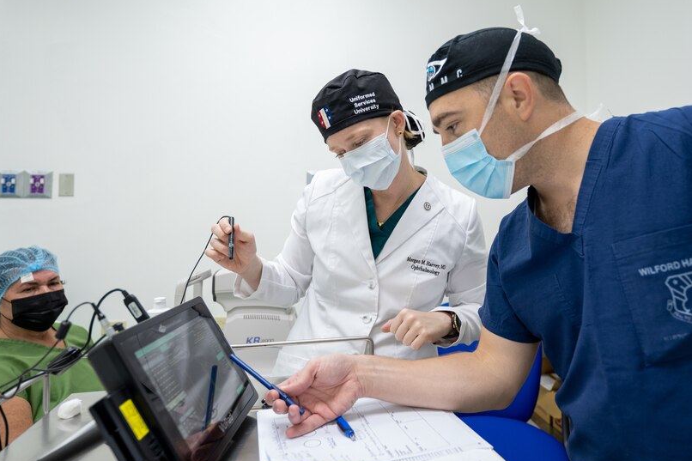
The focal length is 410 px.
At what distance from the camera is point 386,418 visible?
76cm

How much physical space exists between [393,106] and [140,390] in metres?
1.04

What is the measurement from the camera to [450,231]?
4.28 feet

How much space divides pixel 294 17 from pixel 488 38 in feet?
5.98

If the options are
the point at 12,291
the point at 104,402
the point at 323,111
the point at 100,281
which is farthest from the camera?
the point at 100,281

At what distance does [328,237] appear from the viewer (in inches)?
54.4

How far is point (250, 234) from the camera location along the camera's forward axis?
121 cm

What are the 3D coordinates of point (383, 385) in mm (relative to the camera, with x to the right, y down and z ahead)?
(76, 316, 833)

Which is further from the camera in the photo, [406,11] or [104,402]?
[406,11]

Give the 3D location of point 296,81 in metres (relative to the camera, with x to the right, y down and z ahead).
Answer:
(-0.28, -0.85, 2.35)

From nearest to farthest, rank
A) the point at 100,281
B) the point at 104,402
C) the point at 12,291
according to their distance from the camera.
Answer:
the point at 104,402 → the point at 12,291 → the point at 100,281

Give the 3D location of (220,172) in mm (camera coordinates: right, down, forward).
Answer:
(-707, -324, 2305)

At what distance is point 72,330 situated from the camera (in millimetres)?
1884

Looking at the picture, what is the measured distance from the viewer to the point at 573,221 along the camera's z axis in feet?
2.51

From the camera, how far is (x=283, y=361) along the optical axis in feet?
4.39

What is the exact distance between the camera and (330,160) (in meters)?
2.37

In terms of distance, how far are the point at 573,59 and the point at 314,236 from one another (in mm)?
2201

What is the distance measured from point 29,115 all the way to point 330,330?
206 cm

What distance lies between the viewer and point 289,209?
236 cm

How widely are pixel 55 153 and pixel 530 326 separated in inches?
96.1

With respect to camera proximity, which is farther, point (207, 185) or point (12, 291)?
point (207, 185)

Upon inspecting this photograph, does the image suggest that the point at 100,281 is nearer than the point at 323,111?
No

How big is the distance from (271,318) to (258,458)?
120 centimetres
